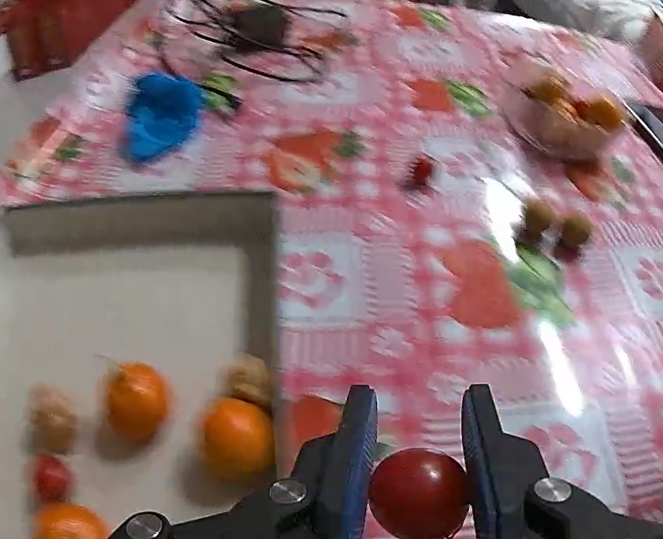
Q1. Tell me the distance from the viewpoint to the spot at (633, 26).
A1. ~115.5 centimetres

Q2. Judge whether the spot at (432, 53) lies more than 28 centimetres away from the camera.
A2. yep

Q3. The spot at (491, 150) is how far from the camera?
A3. ~38.4 centimetres

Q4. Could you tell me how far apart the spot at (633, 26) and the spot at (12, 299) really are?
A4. ~166.1 centimetres

